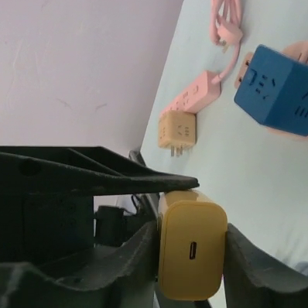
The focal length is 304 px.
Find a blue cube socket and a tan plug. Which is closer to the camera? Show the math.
Blue cube socket: pixel (288, 89), depth ≈ 25.9 cm
Tan plug: pixel (178, 133), depth ≈ 54.5 cm
Depths: 25.9 < 54.5
Closer: blue cube socket
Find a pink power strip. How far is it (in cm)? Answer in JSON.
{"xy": [200, 93], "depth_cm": 51.1}
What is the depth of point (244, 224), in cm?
41.3
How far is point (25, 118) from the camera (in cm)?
78.9
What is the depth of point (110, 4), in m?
0.71
